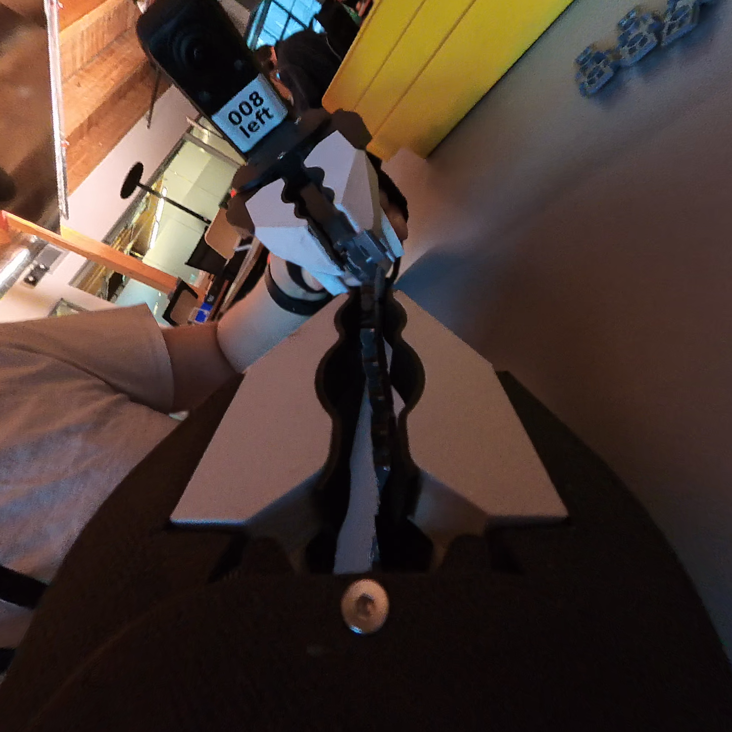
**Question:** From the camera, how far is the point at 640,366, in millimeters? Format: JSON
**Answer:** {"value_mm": 114}

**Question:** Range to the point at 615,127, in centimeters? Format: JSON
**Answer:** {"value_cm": 15.6}

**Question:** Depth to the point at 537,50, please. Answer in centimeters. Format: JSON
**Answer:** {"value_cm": 24.5}

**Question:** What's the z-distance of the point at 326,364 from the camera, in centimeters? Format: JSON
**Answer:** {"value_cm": 9.9}

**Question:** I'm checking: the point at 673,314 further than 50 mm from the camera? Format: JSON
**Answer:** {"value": true}

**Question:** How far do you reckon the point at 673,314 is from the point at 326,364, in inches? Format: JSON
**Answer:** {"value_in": 3.9}

